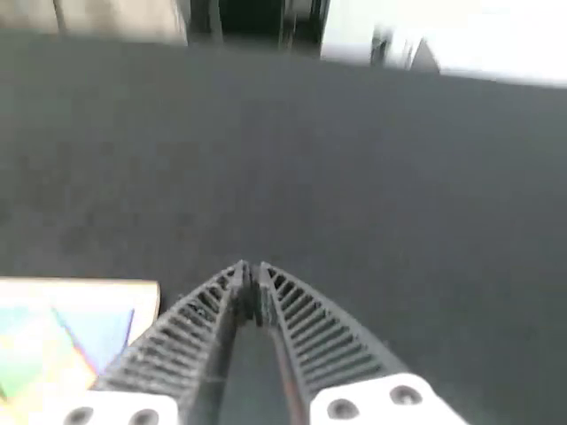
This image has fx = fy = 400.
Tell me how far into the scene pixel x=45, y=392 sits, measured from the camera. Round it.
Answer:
Its depth is about 19 centimetres.
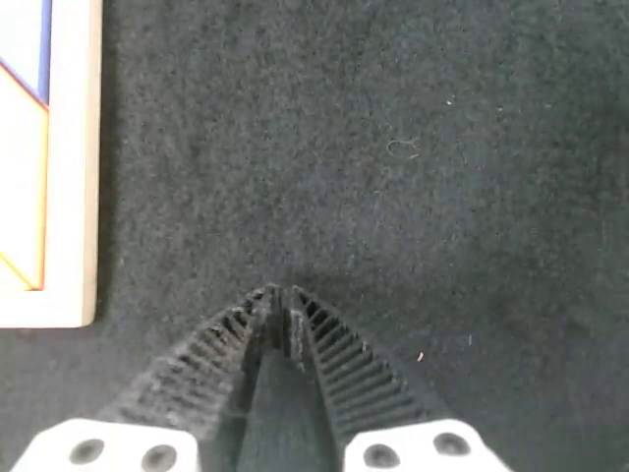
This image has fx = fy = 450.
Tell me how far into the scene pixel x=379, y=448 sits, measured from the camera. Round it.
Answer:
Its depth is about 8 centimetres.
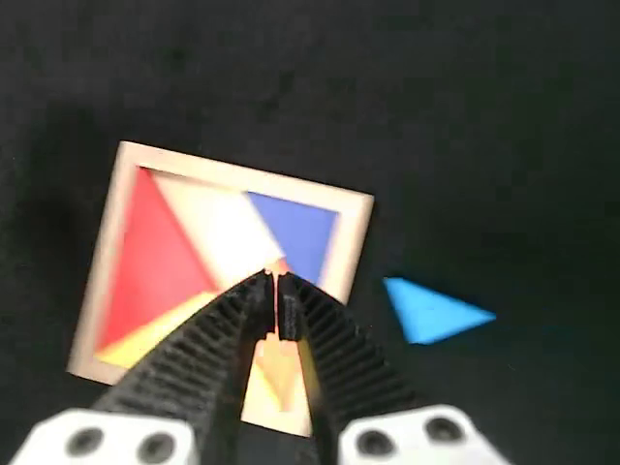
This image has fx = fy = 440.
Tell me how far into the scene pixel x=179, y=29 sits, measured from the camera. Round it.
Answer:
Its depth is about 23 centimetres.
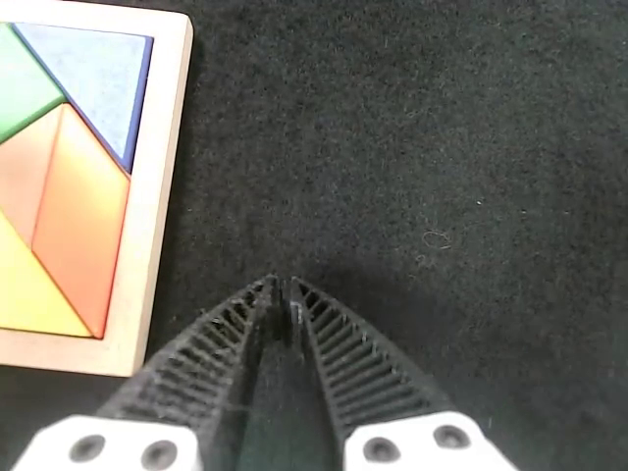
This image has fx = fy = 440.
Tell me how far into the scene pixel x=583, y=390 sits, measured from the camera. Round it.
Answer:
Its depth is about 15 centimetres.
